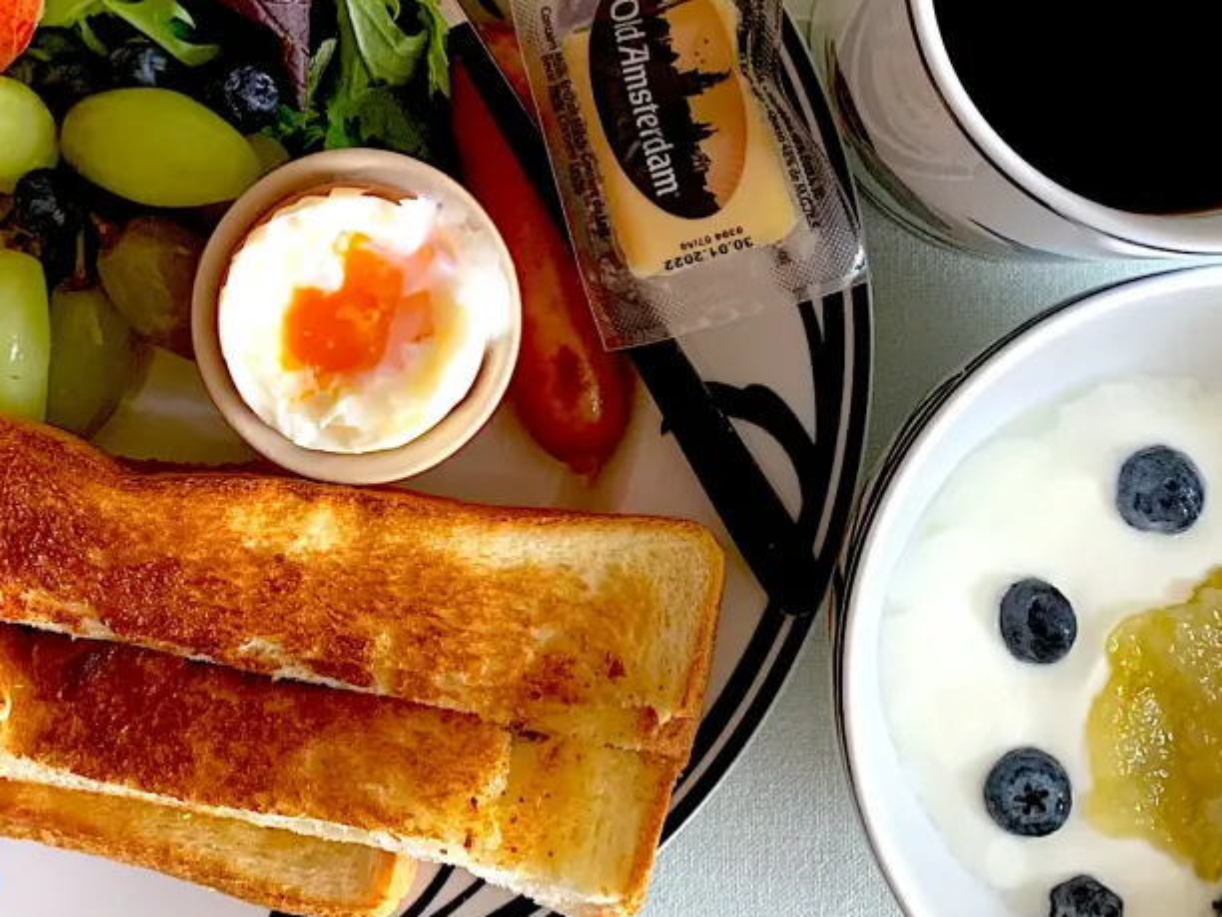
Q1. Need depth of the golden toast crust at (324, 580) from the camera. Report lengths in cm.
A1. 46.9 centimeters from the camera.

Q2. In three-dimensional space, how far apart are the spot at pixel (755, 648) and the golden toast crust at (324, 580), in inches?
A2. It's about 2.9 inches.

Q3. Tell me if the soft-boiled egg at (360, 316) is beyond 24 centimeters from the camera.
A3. Yes

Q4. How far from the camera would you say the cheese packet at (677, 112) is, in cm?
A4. Estimated at 47.1 centimeters.

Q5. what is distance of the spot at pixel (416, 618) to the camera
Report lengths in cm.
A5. The depth is 46.9 centimeters.

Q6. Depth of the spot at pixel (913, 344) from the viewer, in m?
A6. Maybe 0.491 meters.

